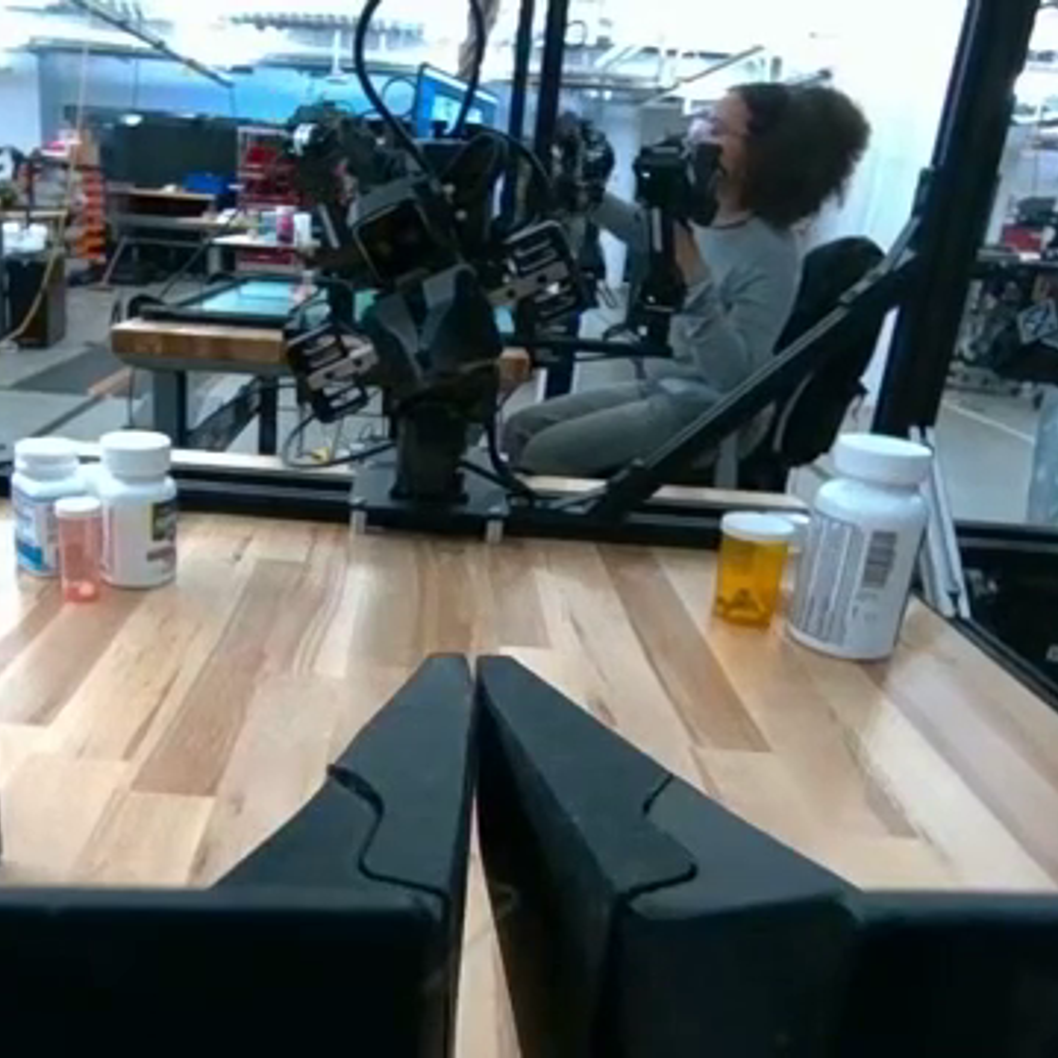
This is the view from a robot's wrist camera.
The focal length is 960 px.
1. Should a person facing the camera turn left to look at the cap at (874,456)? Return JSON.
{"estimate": "yes"}
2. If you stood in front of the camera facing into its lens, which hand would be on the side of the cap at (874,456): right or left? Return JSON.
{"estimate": "left"}
